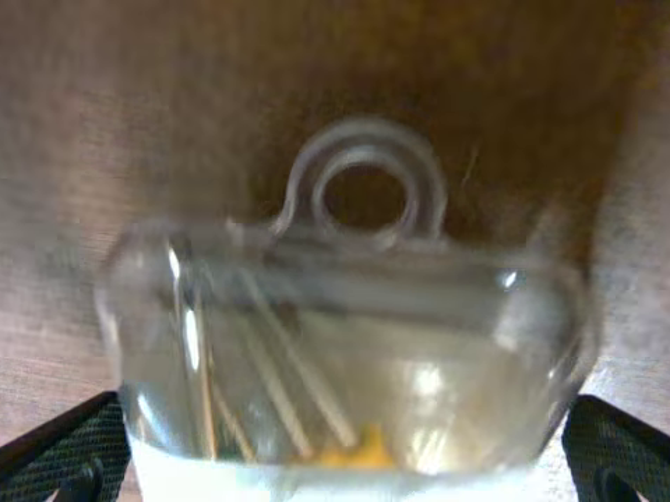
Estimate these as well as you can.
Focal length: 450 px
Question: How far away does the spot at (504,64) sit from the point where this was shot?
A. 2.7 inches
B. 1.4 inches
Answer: A

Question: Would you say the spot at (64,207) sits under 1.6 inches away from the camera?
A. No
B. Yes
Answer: A

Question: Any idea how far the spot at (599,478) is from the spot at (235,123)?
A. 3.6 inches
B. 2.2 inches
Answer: A

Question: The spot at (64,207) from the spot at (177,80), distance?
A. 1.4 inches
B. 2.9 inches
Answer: A

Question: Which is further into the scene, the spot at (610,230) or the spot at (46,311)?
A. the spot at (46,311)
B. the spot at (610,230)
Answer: A

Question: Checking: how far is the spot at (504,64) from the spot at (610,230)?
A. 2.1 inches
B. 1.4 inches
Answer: B

